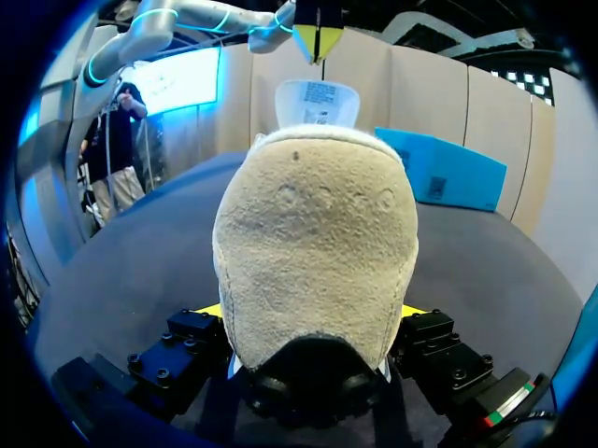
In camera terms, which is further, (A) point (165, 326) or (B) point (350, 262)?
(A) point (165, 326)

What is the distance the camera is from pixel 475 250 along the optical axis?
218 millimetres

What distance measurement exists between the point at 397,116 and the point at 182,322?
2.011 m

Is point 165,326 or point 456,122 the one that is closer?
point 165,326

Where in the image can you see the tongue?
(318,98)

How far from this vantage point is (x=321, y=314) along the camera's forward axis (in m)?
0.056

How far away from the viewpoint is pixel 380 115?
1510 millimetres

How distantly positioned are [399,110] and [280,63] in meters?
1.184

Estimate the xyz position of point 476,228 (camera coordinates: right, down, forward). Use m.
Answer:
(0.316, -0.003, 0.282)

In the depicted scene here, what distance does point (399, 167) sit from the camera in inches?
2.40

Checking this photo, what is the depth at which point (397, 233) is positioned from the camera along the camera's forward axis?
0.062 meters

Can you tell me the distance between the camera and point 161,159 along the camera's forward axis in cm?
181.2

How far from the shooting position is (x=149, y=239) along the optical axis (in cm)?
20.7

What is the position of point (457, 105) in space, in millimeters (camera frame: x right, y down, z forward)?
(1393, -1197, 1203)

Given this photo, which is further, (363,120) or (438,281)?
(363,120)

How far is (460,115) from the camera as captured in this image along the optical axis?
4.076ft

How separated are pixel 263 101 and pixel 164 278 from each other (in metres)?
1.918

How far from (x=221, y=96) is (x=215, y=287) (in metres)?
2.112
